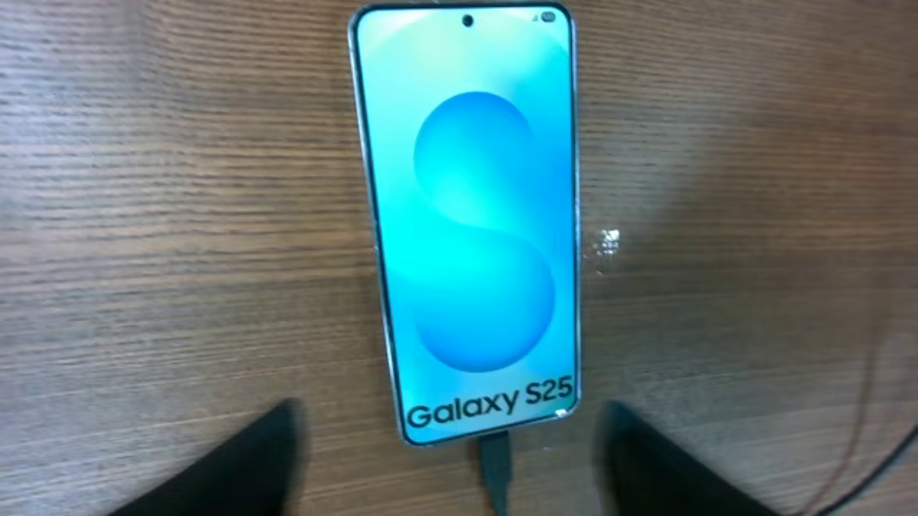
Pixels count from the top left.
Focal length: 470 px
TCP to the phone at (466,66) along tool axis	0.083 m
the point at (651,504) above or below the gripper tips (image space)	below
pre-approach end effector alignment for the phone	right by 0.003 m / up by 0.063 m
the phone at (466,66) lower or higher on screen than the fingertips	higher
